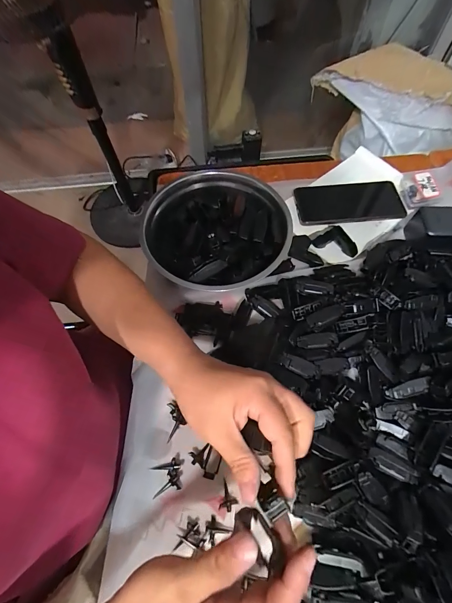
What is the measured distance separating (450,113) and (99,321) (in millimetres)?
1135

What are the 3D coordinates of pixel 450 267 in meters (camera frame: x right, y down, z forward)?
(0.293, -0.045, 0.394)

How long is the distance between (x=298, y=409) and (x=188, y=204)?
337mm

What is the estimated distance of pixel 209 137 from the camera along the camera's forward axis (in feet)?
4.163

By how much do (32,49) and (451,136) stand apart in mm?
1177

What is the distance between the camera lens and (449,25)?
35.84 inches

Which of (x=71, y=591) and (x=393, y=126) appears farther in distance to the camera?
(x=393, y=126)

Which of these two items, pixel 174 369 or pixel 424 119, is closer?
pixel 174 369

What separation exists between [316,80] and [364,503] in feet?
3.840

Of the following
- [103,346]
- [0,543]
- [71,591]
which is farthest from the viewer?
[103,346]

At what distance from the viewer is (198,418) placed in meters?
0.234

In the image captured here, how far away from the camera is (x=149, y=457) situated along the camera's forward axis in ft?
1.124

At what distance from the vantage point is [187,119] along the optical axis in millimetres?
1317

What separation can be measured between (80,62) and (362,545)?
1106 millimetres

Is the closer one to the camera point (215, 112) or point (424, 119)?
point (424, 119)

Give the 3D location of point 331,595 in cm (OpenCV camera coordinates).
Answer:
(9.1, 25.4, 26.1)

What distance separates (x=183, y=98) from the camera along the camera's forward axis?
1267 millimetres

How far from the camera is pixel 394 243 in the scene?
17.28 inches

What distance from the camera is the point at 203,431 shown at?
22.8cm

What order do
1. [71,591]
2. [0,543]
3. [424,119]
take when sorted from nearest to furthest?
[0,543] → [71,591] → [424,119]

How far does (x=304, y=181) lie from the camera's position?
1.685 feet

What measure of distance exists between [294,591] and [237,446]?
3.18 inches

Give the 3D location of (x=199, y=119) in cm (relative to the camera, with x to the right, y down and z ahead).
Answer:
(-11.0, -75.9, 125.8)
